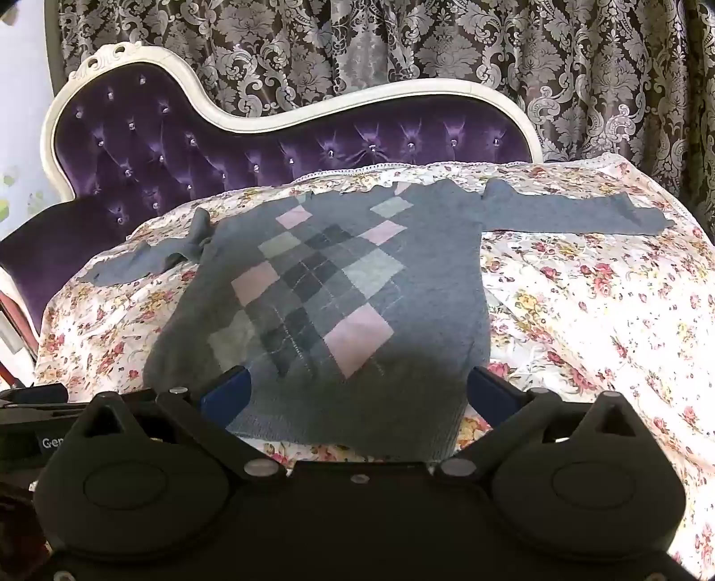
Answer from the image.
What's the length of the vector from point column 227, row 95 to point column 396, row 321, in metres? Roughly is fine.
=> About 0.73 metres apart.
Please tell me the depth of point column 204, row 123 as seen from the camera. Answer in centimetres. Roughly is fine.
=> Point column 204, row 123 sits about 69 centimetres away.
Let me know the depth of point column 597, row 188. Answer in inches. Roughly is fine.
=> 19 inches from the camera.
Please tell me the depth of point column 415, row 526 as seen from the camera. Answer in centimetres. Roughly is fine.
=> I'd say 4 centimetres.
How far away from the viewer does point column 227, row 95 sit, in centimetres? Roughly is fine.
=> I'd say 67 centimetres.
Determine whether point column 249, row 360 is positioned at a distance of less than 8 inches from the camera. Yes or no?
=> no
